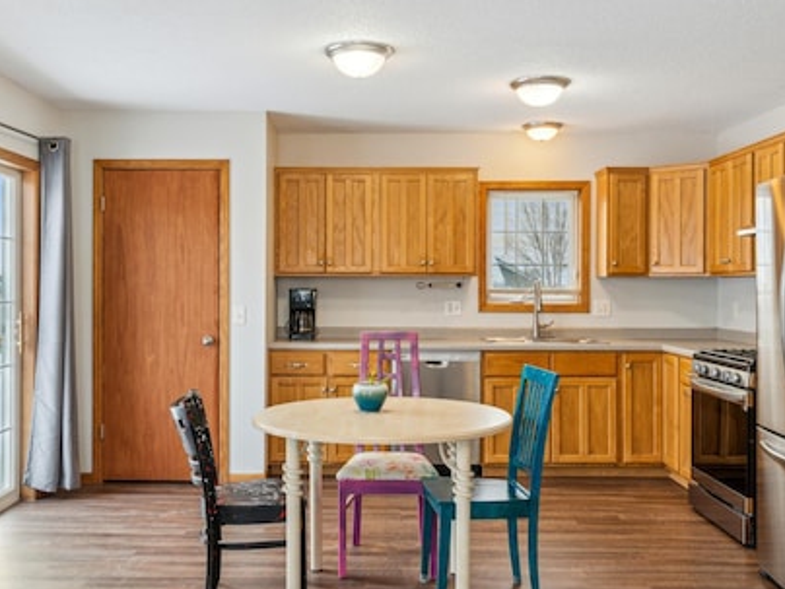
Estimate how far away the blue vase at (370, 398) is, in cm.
360.5
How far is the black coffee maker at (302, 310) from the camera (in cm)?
592.2
